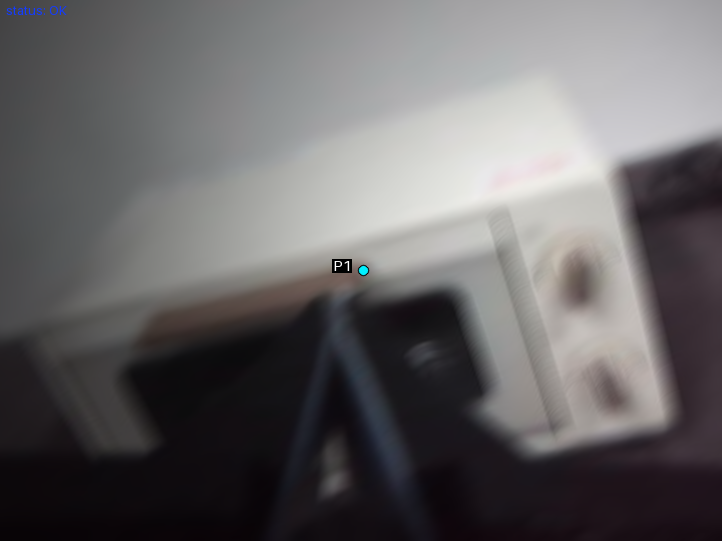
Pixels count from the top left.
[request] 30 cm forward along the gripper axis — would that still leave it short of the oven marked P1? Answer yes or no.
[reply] no
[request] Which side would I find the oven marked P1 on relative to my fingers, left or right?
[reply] right
